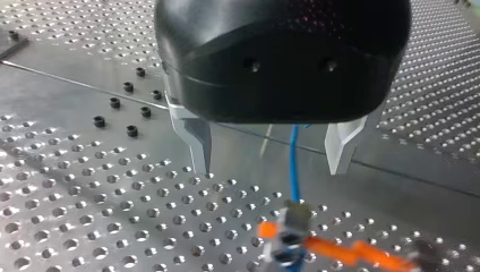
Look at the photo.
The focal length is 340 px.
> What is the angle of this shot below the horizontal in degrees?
41
